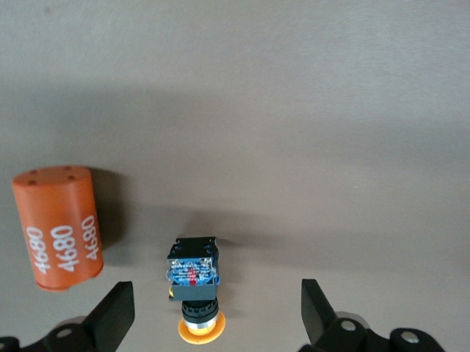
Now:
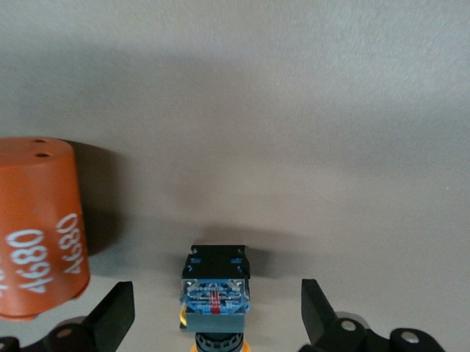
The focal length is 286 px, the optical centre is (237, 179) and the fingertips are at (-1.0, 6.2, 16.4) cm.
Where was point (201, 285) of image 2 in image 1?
[181, 263]
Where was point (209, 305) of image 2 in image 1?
[188, 278]
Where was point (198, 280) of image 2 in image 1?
[179, 259]
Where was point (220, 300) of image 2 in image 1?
[195, 274]
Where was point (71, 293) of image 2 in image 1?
[91, 273]
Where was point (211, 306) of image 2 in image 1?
[189, 279]
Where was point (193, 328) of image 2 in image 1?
[178, 297]
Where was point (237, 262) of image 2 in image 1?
[207, 247]
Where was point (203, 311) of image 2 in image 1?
[184, 283]
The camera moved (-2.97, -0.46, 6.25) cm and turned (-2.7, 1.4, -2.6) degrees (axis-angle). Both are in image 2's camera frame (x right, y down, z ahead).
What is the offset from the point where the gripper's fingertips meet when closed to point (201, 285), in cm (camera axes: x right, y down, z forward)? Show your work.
In image 1: (181, 263)
Lens distortion: small
With the camera's turn undone = (181, 263) rotated by (2.7, -1.4, 2.6) degrees = (171, 246)
Parallax in y = 246 - 285 = -39 px
Pixels from centre = 246 - 179 = 67 px
Depth = (focal length * move down - pixels from centre * move ahead) / parallax = (286 * (-0.46) - 67 * 6.25) / (-39) = (-131.56 - 418.75) / (-39) = -550.31 / (-39) = 14.1 cm
Right of the camera = (x - centre x) * depth / focal length = (201 - 237) * 14.1 / 286 = -1.8 cm
Down from the camera = (y - centre y) * depth / focal length = (285 - 179) * 14.1 / 286 = 5.2 cm
Offset = (right, down, depth) - fingertips = (-1.8, 5.2, 14.1) - (-1.0, 6.2, 16.4) = (-0.8, -1.0, -2.3) cm
Between the fingers? maybe
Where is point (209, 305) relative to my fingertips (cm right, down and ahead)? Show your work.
In image 1: (188, 278)
Lens distortion: small
With the camera's turn undone = (188, 278) rotated by (2.7, -1.4, 2.6) degrees = (177, 261)
Parallax in y = 261 - 305 = -44 px
Pixels from centre = 261 - 179 = 82 px
Depth = (focal length * move down - pixels from centre * move ahead) / parallax = (286 * (-0.46) - 82 * 6.25) / (-44) = (-131.56 - 512.5) / (-44) = -644.06 / (-44) = 14.6 cm
Right of the camera = (x - centre x) * depth / focal length = (209 - 237) * 14.6 / 286 = -1.4 cm
Down from the camera = (y - centre y) * depth / focal length = (305 - 179) * 14.6 / 286 = 6.4 cm
Offset = (right, down, depth) - fingertips = (-1.4, 6.4, 14.6) - (-1.0, 6.2, 16.4) = (-0.4, 0.2, -1.8) cm
Between the fingers? yes
